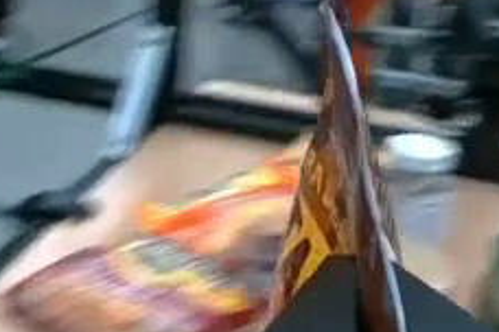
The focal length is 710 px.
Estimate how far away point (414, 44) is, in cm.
235.9
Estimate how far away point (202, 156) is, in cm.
73.1
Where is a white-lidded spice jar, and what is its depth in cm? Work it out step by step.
Pixel: (421, 156)
Endpoints: (421, 134), (421, 243)
Apparent span = 243 − 134 = 109 px
True span ≈ 8.4 cm
Depth = focal length × true span / apparent span = 710 × 8.4 / 109 = 54.7 cm
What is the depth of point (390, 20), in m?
2.479
